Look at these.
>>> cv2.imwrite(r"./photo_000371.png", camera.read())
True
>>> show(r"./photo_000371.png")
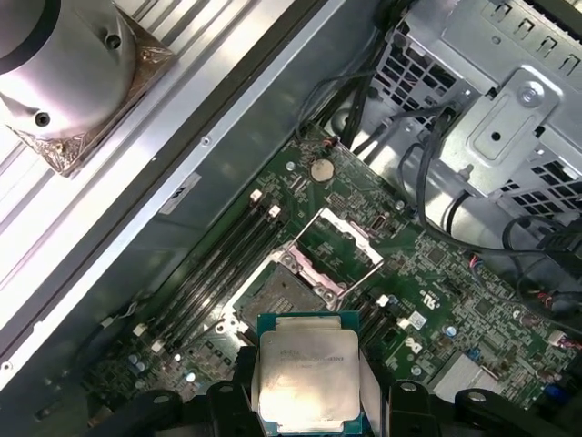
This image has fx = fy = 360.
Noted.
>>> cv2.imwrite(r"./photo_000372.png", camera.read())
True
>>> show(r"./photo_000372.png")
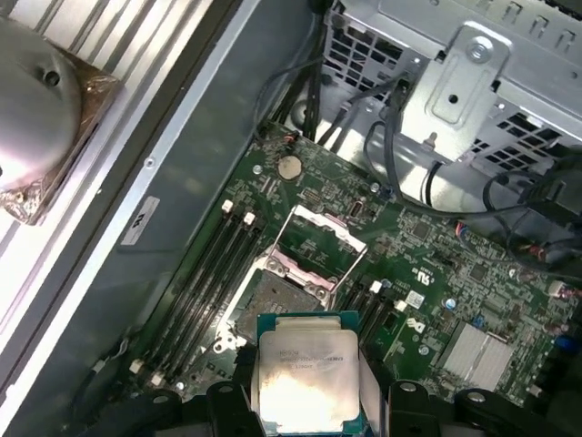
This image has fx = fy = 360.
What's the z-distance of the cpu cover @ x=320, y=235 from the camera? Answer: 12.0 inches
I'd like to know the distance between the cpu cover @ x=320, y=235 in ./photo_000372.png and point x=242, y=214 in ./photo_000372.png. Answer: 2.7 inches
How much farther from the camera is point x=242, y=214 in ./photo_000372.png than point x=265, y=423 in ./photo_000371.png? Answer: 5.5 inches
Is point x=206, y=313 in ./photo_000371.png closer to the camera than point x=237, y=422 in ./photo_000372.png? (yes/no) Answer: no
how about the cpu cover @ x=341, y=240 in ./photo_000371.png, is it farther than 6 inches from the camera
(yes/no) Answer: yes
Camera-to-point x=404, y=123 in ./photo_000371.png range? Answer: 13.0 inches
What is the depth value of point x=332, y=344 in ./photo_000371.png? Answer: 6.1 inches
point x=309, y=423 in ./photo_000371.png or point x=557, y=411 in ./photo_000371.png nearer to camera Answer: point x=309, y=423 in ./photo_000371.png
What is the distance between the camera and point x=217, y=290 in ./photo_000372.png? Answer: 11.9 inches
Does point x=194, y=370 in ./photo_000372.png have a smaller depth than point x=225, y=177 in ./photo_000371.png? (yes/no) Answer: no
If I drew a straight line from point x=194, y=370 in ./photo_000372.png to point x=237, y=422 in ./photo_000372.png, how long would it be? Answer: 9.0 inches
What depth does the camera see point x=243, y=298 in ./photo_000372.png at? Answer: 11.8 inches
